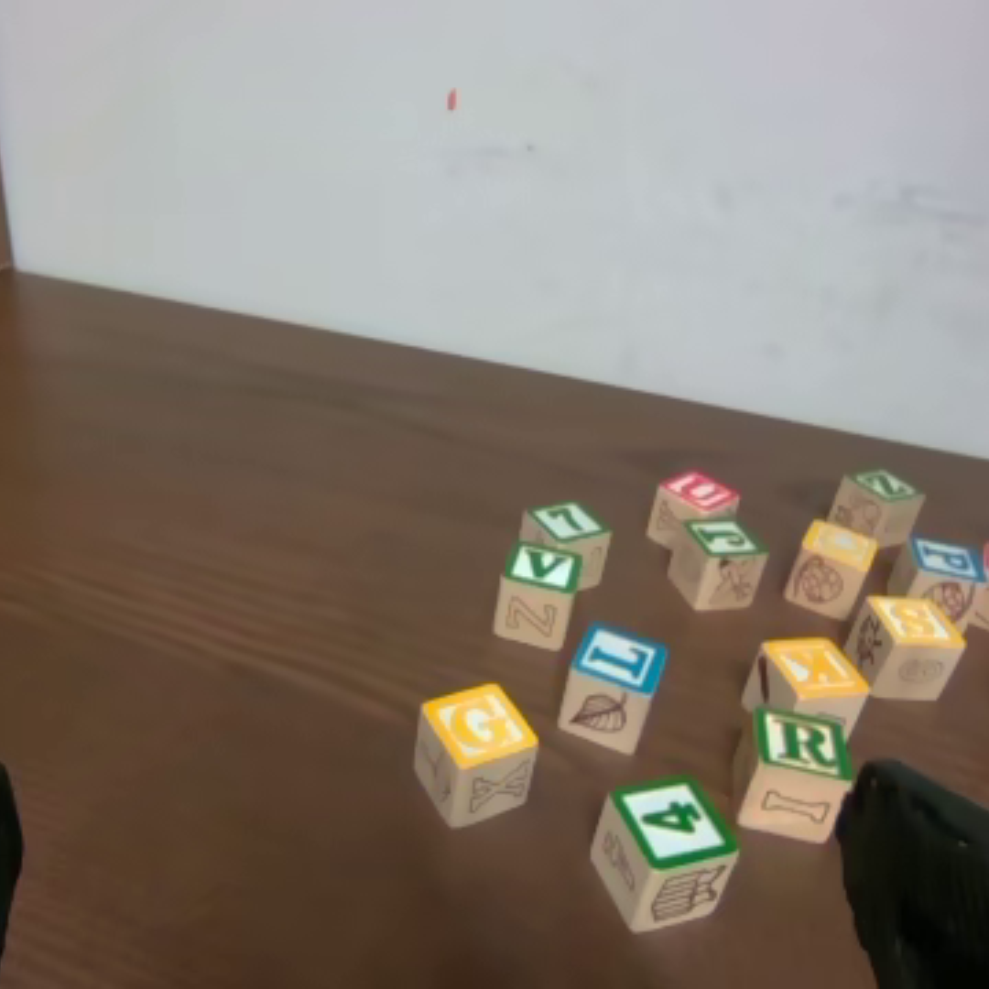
which way to nudge the arm for the yellow block at pixel (476, 718), left or right
Answer: right
What's the forward offset of the yellow block at pixel (476, 718) from the fingertips along the tool axis? Give it in centimeters. No need to be exact.
Answer: 16
